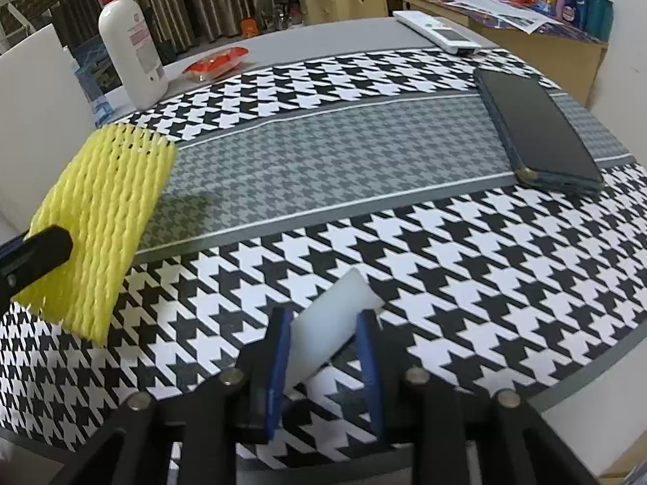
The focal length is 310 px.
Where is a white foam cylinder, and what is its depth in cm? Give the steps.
Position in the image: (324, 326)
Endpoints: (303, 310), (339, 348)
Size in the image = √((339 - 303)² + (348 - 310)²) = 52 px
Real size ≈ 2.2 cm
Depth = focal length × real size / size in the image = 310 × 2.2 / 52 = 13.1 cm
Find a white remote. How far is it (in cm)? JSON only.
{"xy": [439, 30], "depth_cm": 31.0}
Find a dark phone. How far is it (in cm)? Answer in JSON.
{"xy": [546, 151], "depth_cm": 16.5}
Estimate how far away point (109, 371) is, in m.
0.13
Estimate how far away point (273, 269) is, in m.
0.15
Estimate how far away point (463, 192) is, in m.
0.17
